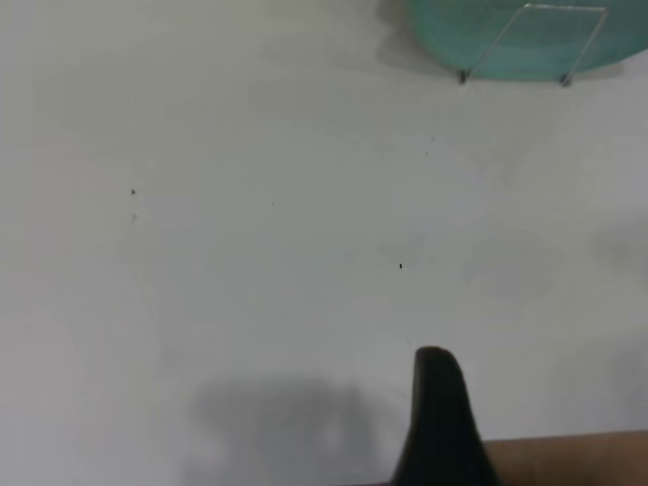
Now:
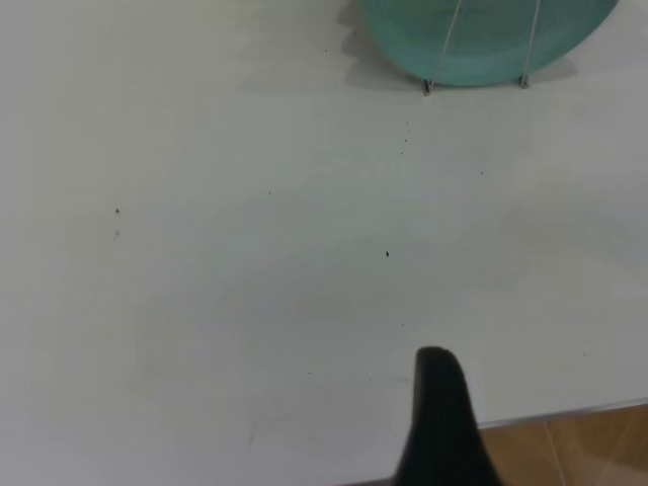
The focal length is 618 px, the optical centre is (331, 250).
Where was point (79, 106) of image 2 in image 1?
[89, 61]
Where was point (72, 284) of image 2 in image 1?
[90, 268]
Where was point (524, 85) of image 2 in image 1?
[567, 84]
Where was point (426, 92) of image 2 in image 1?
[462, 81]
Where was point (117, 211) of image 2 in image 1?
[134, 192]
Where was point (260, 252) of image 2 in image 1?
[277, 251]
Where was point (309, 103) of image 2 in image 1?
[336, 82]
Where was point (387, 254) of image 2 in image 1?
[402, 265]
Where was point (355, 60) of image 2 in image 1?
[390, 30]
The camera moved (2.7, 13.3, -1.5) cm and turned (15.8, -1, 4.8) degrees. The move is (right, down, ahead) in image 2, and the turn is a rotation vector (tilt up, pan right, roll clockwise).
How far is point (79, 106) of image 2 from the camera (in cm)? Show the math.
Match in image 1: (89, 61)
Lens distortion: small
Without the rotation = (89, 61) rotated by (-15.8, 1, -4.8) degrees = (103, 257)
Parallax in y = 257 − 106 = 151 px
Pixels from centre = 257 − 250 = 7 px
Depth = (focal length × move down − pixels from centre × move ahead) / parallax = (618 × 13.3 − 7 × (-1.5)) / 151 = (8219.4 − (-10.5)) / 151 = 8229.9 / 151 = 54.5 cm
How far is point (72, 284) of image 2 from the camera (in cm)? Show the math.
Match in image 1: (90, 268)
Lens distortion: small
Without the rotation = (90, 268) rotated by (-15.8, 1, -4.8) degrees = (100, 465)
Parallax in y = 465 − 284 = 181 px
Pixels from centre = 465 − 250 = 215 px
Depth = (focal length × move down − pixels from centre × move ahead) / parallax = (618 × 13.3 − 215 × (-1.5)) / 181 = (8219.4 − (-322.5)) / 181 = 8541.9 / 181 = 47.2 cm
